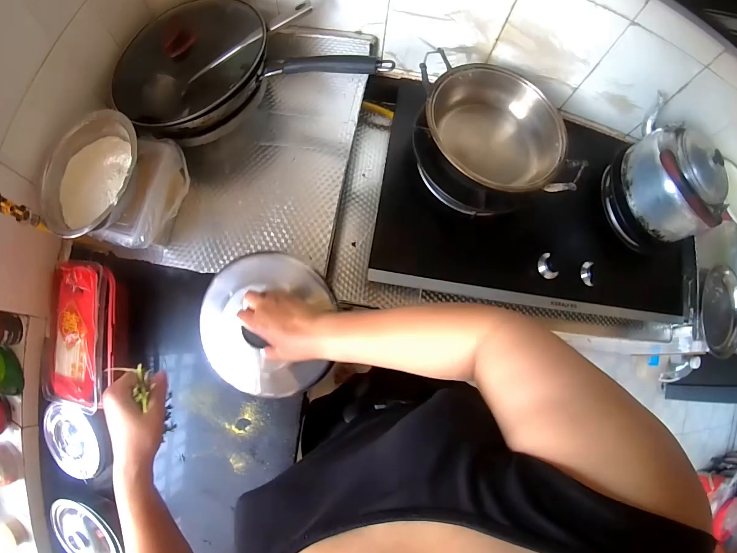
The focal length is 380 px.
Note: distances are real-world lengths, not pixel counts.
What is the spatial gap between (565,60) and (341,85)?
0.434 metres

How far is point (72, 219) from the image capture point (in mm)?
415

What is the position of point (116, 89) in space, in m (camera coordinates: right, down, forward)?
(-0.423, -0.301, 0.467)

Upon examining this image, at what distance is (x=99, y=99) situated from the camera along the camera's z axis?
1.688ft

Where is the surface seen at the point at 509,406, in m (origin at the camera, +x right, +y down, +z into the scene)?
(0.103, 0.097, 0.253)

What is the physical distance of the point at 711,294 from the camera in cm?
62.6

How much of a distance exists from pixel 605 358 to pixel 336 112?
145.9 centimetres

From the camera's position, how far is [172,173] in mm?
511

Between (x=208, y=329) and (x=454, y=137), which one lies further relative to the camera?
(x=454, y=137)

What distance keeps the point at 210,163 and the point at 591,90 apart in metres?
0.781

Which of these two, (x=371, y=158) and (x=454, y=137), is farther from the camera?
(x=371, y=158)

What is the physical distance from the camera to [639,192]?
0.564 m

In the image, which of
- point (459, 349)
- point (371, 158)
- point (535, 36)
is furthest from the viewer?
point (371, 158)

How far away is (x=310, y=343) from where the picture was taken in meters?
0.432

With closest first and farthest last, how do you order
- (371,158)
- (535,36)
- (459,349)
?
1. (459,349)
2. (535,36)
3. (371,158)

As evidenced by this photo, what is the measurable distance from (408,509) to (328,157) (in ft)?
1.813

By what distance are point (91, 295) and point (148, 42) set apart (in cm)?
44.5

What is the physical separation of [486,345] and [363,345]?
0.449ft

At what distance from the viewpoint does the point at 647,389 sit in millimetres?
1363

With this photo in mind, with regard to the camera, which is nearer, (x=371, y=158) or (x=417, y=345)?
(x=417, y=345)

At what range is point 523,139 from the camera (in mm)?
604

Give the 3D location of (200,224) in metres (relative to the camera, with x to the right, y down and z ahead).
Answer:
(-0.285, -0.085, 0.590)

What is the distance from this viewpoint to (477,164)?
600 millimetres
